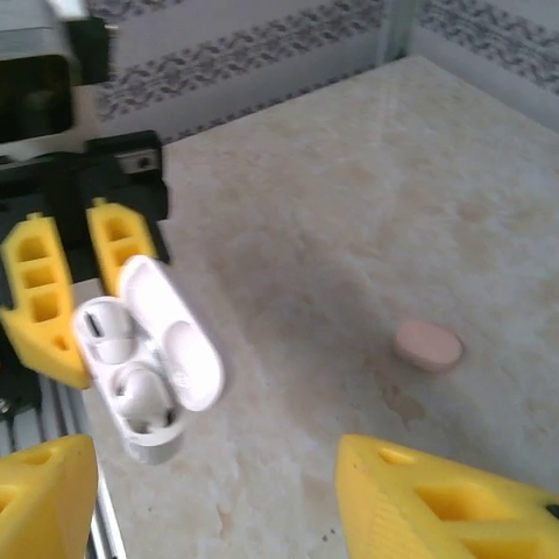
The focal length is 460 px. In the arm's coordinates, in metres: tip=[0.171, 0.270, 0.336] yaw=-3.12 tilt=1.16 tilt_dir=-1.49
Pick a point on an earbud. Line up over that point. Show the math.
Earbud: pixel (108, 319)
Spot straight below the gripper: below the image
Gap right in the image: about -0.038 m
Gap up in the image: about 0.055 m
Image right, in the arm's axes = (cos(yaw), sin(yaw)) = (cos(-3.12), sin(-3.12)) = (-1.000, -0.022)
Image up, in the arm's axes = (-sin(yaw), cos(yaw)) = (0.022, -1.000)
Move = gap right * image right + gap up * image up = -0.038 * (-1.000, -0.022) + 0.055 * (0.022, -1.000) = (0.039, -0.054) m
Target = tip + move = (0.171, 0.270) + (0.039, -0.054) = (0.210, 0.216) m
Distance to move = sqrt(0.039^2 + (-0.054)^2) = 0.067 m
Lined up before moving (within 0.02 m)? 0.067 >= 0.02, so no
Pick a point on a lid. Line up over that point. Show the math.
Lid: pixel (155, 302)
Spot straight below the gripper: below the image
Gap right in the image: about -0.023 m
Gap up in the image: about 0.061 m
Image right, in the arm's axes = (cos(yaw), sin(yaw)) = (cos(-3.12), sin(-3.12)) = (-1.000, -0.022)
Image up, in the arm's axes = (-sin(yaw), cos(yaw)) = (0.022, -1.000)
Move = gap right * image right + gap up * image up = -0.023 * (-1.000, -0.022) + 0.061 * (0.022, -1.000) = (0.024, -0.060) m
Target = tip + move = (0.171, 0.270) + (0.024, -0.060) = (0.195, 0.210) m
Distance to move = sqrt(0.024^2 + (-0.060)^2) = 0.065 m
Lined up before moving (within 0.02 m)? 0.065 >= 0.02, so no
